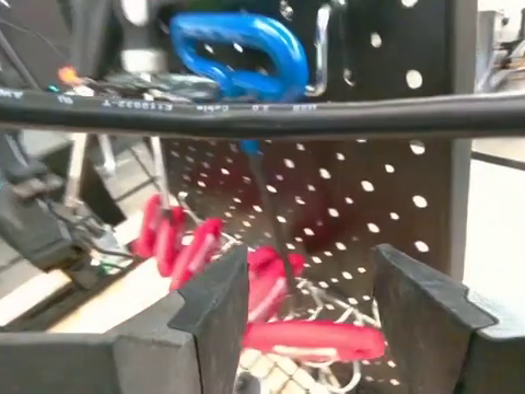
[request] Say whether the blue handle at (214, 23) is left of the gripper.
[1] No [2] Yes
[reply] 2
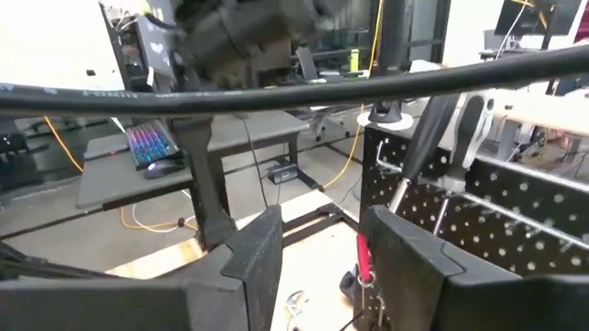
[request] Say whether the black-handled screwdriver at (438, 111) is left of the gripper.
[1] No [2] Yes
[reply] 1
